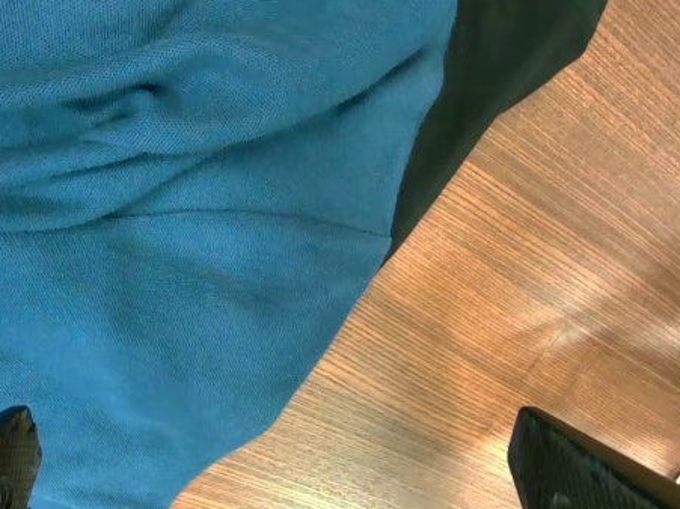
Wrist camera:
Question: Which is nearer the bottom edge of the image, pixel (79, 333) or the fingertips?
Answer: the fingertips

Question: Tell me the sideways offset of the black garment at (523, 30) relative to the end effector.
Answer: 0.11 meters to the right

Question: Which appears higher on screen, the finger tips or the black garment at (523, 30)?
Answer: the black garment at (523, 30)

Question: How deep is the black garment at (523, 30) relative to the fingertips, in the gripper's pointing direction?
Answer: 0.16 meters

